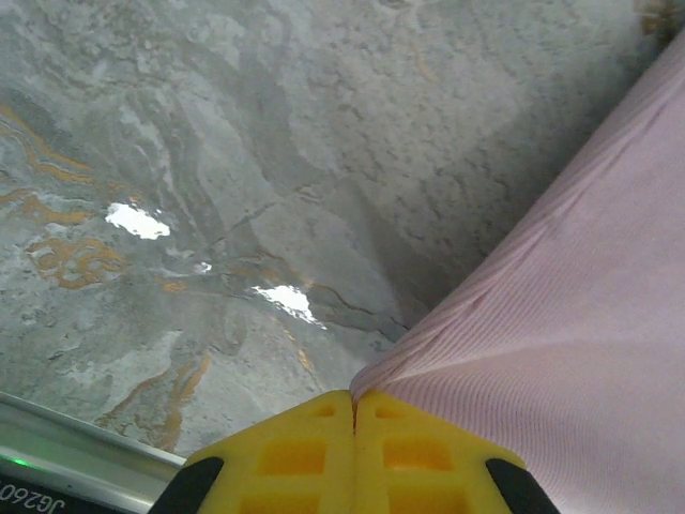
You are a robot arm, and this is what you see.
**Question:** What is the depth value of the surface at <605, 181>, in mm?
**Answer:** 111 millimetres

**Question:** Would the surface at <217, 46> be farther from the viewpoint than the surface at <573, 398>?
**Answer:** No

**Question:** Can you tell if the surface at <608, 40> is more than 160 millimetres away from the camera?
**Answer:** No

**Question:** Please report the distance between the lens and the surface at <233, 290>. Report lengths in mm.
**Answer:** 128 millimetres

